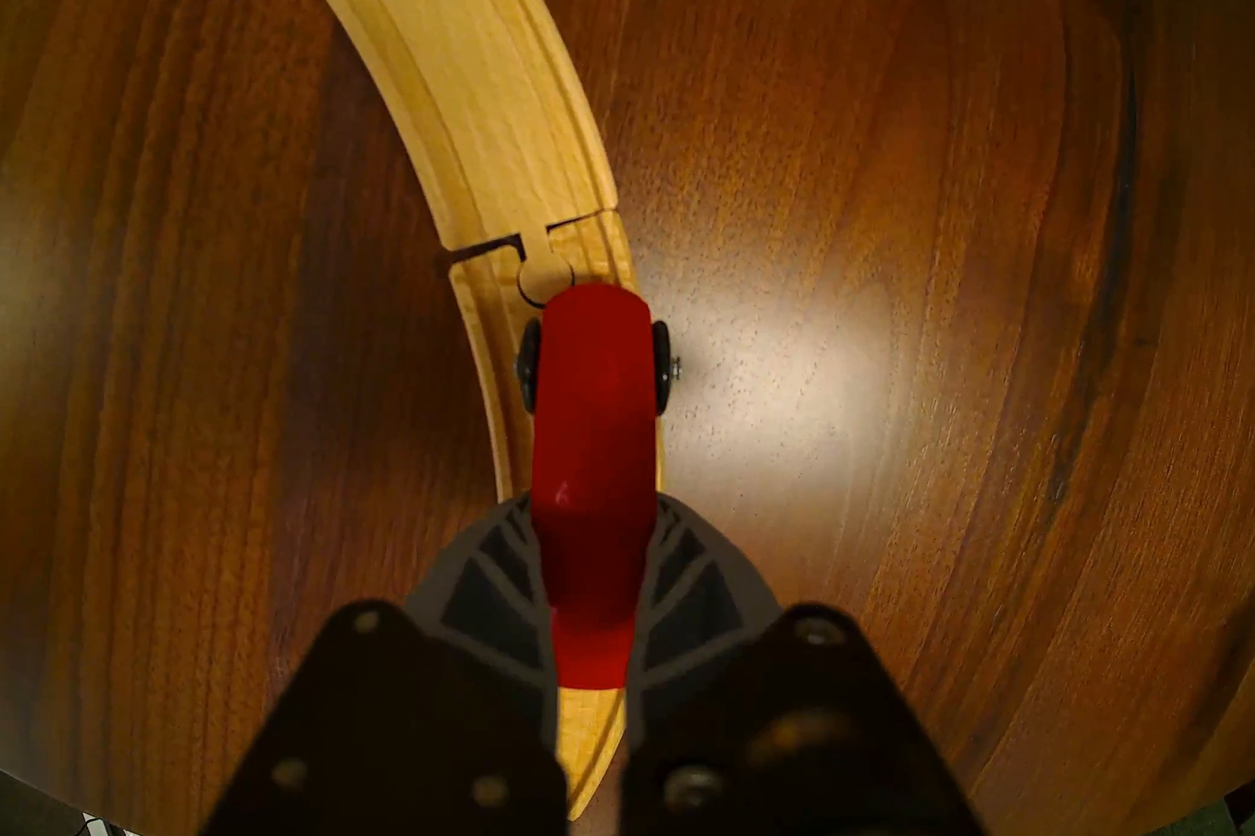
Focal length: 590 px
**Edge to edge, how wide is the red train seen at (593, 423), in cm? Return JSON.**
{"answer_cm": 2.3}

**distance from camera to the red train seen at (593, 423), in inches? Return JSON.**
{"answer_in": 4.2}

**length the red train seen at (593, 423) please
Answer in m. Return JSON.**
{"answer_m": 0.081}

